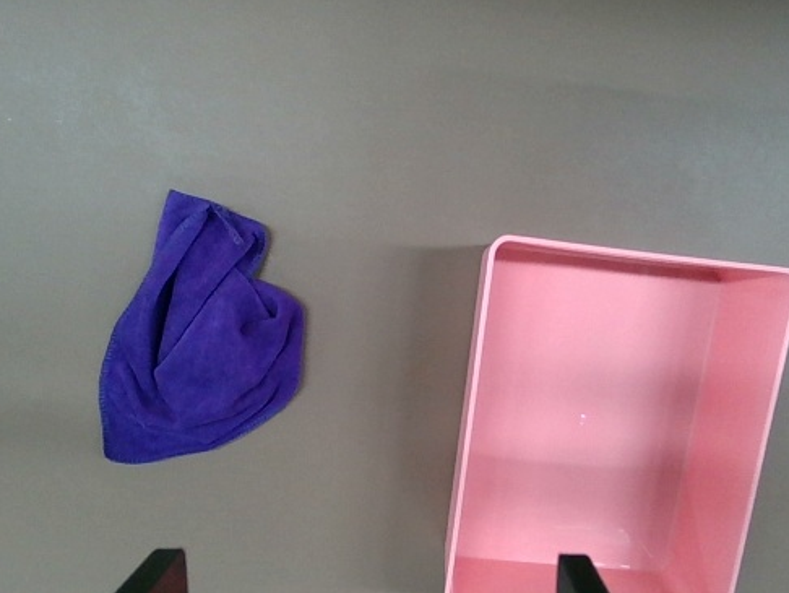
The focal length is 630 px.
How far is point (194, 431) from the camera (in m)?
0.571
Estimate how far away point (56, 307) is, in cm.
55.7
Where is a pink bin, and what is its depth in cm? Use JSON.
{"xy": [622, 382], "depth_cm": 58.4}
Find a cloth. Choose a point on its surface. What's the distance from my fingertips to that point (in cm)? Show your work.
Where the fingertips would meet: pixel (378, 566), depth ≈ 16.4 cm
Cloth: pixel (205, 354), depth ≈ 54.0 cm
Forward = object depth - fingertip depth = 54.0 - 16.4 = 37.6 cm
Right of the fingertips ≈ -17.4 cm
Down from the fingertips ≈ -4.4 cm
Distance = √(forward² + right² + down²) = √(37.6² + (-17.4)² + (-4.4)²) = 41.7 cm
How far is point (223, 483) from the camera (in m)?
0.592
